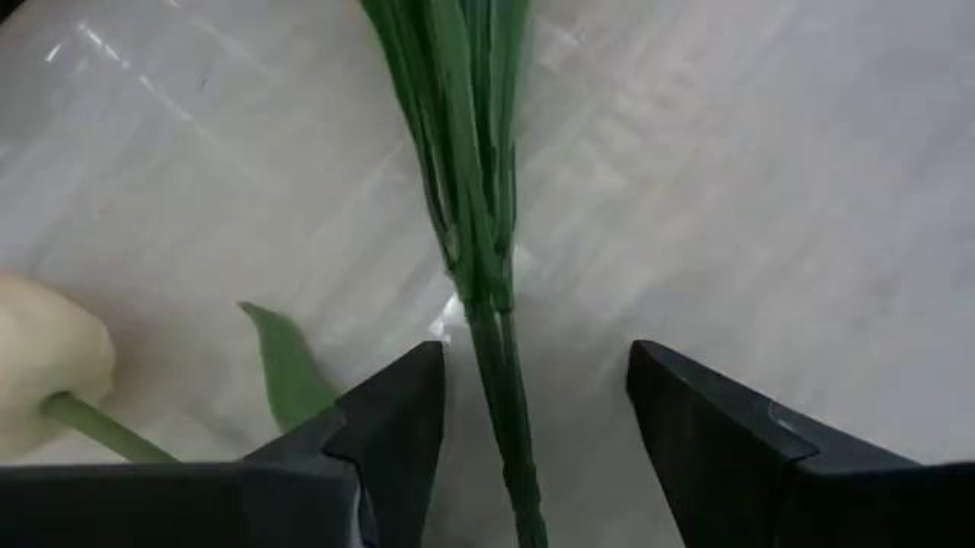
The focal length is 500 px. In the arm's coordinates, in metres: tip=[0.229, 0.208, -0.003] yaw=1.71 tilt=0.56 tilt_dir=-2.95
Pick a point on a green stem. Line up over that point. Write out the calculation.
Green stem: at (63, 405)
Going straight down, the gripper lands at: (537, 364)
Offset right in the picture ≈ -0.098 m
Offset up in the picture ≈ -0.008 m
Picture right, in the arm's axes = (cos(yaw), sin(yaw)) = (cos(1.71), sin(1.71)) = (-0.139, 0.990)
Picture up, in the arm's axes = (-sin(yaw), cos(yaw)) = (-0.990, -0.139)
Move = offset right * picture right + offset up * picture up = -0.098 * (-0.139, 0.990) + (-0.008) * (-0.990, -0.139) = (0.022, -0.096) m
New position = tip + move = (0.229, 0.208) + (0.022, -0.096) = (0.251, 0.112) m
Distance to move = sqrt(0.022^2 + (-0.096)^2) = 0.098 m
Lined up before moving (within 0.02 m)? 0.098 >= 0.02, so no
